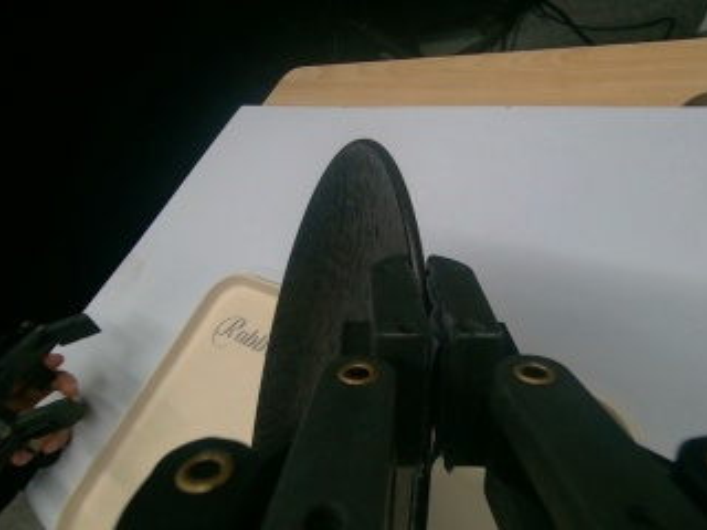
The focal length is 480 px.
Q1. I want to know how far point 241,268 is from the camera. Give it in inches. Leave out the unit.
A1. 18.9

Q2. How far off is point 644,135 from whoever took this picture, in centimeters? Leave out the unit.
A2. 33.5

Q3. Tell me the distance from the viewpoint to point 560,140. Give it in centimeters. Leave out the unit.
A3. 37.1

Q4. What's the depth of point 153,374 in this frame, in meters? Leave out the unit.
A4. 0.439

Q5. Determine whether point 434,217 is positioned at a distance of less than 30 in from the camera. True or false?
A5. True

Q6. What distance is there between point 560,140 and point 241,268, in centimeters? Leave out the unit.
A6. 31.1

